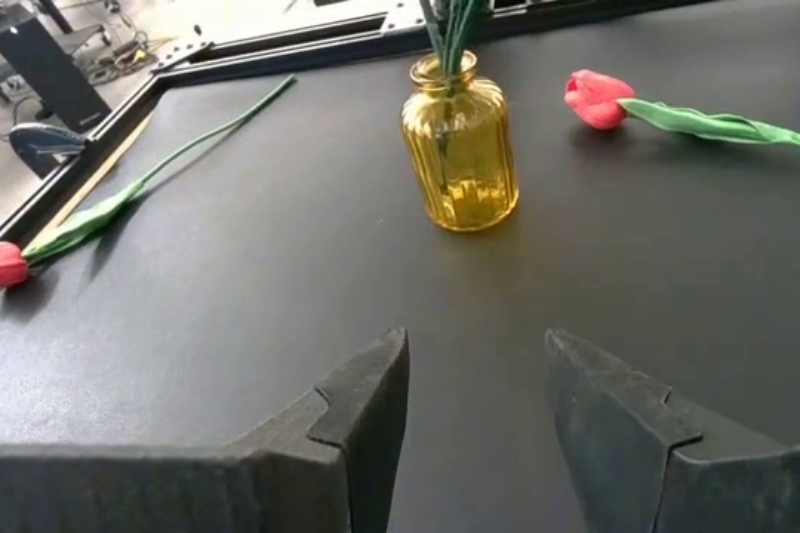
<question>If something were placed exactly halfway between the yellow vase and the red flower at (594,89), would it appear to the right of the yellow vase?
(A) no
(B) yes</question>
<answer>B</answer>
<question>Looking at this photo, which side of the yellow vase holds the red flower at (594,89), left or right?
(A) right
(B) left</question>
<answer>A</answer>
